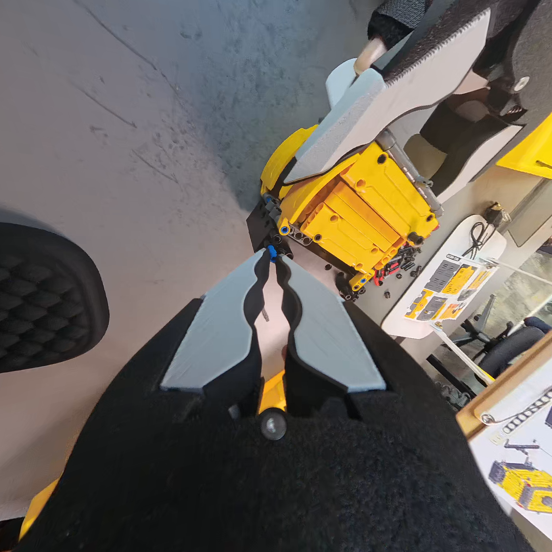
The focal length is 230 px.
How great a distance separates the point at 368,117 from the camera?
10.9 cm

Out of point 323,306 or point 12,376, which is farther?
point 12,376

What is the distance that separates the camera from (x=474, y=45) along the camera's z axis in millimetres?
96

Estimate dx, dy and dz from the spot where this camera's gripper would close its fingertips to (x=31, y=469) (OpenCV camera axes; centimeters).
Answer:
(-29.8, 25.0, 12.9)

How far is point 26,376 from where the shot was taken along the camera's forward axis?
219 mm

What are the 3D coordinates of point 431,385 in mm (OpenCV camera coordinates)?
(43, 30, 64)

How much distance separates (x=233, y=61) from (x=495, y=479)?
0.508m

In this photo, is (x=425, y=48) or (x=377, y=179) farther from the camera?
(x=377, y=179)

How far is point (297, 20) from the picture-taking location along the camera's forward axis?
0.158 meters

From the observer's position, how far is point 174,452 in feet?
0.155

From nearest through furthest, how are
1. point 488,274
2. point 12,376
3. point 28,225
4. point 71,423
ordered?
point 28,225 < point 12,376 < point 71,423 < point 488,274

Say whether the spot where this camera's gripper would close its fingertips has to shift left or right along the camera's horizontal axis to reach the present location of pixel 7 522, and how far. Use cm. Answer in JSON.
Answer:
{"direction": "left", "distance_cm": 38.5}

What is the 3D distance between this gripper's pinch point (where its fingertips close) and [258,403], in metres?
0.264

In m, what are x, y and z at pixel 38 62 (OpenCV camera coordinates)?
(-0.132, -0.119, 0.129)

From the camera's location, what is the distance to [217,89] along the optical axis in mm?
162

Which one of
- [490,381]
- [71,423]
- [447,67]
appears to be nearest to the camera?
[447,67]

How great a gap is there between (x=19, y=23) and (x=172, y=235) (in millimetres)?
134

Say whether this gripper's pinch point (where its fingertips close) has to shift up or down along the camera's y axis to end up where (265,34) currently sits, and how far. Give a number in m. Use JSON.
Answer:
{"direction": "up", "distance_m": 0.148}

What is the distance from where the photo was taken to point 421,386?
6.4 centimetres

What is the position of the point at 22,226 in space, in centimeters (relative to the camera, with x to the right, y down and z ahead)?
(-17.6, -3.4, 16.1)

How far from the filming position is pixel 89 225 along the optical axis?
17.6 cm

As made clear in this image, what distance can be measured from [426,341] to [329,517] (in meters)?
0.562

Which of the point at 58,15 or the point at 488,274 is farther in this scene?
the point at 488,274

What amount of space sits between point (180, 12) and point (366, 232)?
0.582 ft

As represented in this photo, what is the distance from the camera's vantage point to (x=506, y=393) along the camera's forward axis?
26.9 cm

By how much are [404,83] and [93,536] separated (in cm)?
16.5

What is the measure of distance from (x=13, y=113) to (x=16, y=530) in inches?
22.00
